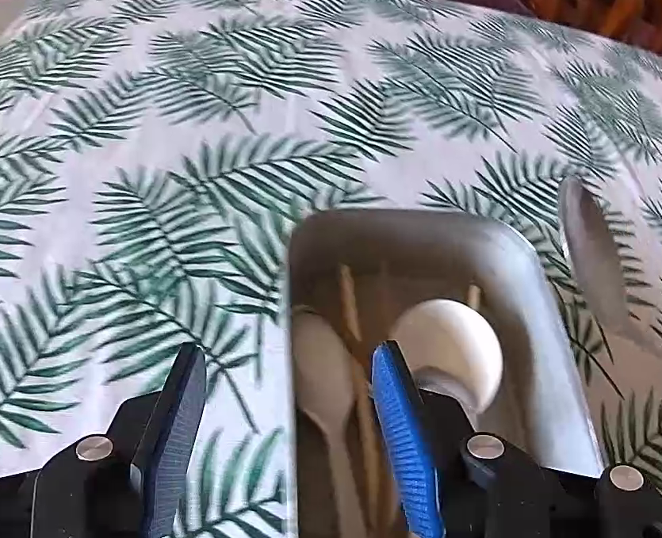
What's the depth to point (252, 172)? Tell me briefly.
Somewhere near 304 millimeters.
For this image, determine the depth of point (354, 527). Answer in a sentence.
Its depth is about 173 millimeters.
Length of the straight line joining point (354, 527) and point (621, 252)? Tell me briefly.
approx 269 millimeters
Say the depth of point (599, 9). Tell me briefly.
About 706 millimeters from the camera.
Quick check: how far is point (530, 139) from point (252, 172)? Tell me briefly.
Around 237 millimeters.
